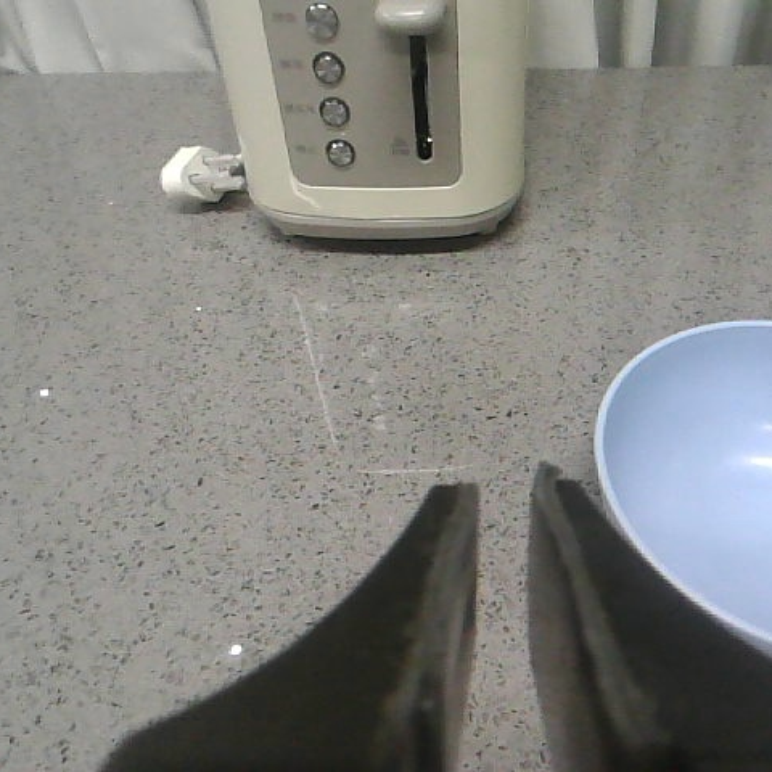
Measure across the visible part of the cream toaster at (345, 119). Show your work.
Actual size ≈ 14.0 cm
Opposite edges: (234, 119), (523, 119)
Apparent size = 523 - 234 = 289 px
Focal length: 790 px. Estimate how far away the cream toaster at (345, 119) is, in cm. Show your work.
Depth = focal length * actual size / apparent size = 790 * 14.0 / 289 = 38.3 cm
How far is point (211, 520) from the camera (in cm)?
29.7
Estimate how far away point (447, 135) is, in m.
0.376
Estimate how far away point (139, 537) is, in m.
0.291
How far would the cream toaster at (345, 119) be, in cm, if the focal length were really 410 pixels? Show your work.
Depth = focal length * actual size / apparent size = 410 * 14.0 / 289 = 19.9 cm
